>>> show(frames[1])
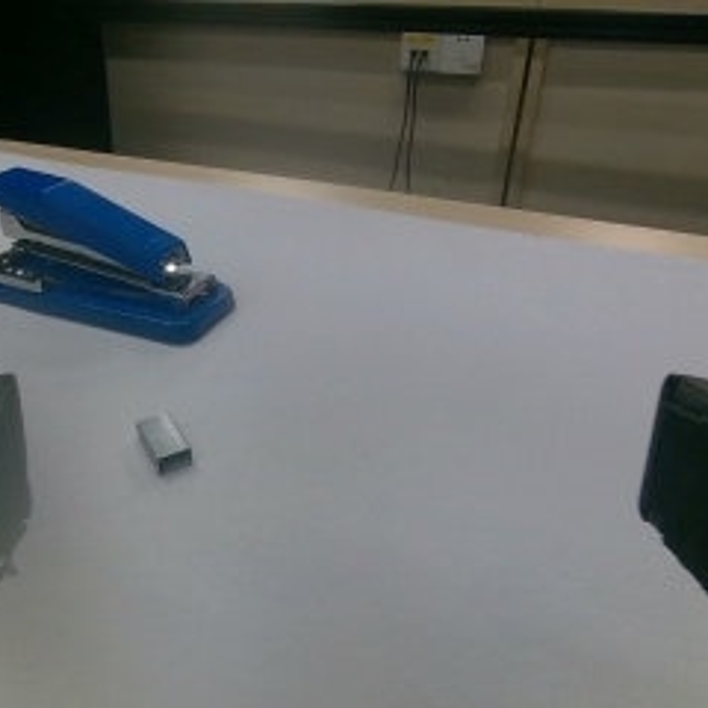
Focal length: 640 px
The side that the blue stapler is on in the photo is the left.
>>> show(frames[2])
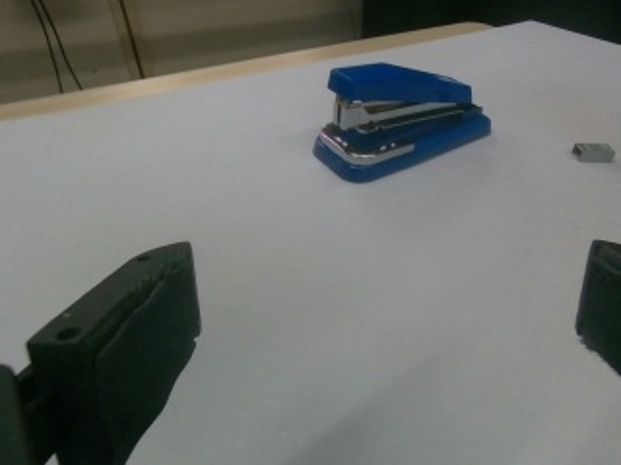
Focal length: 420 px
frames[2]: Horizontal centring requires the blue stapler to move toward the left.
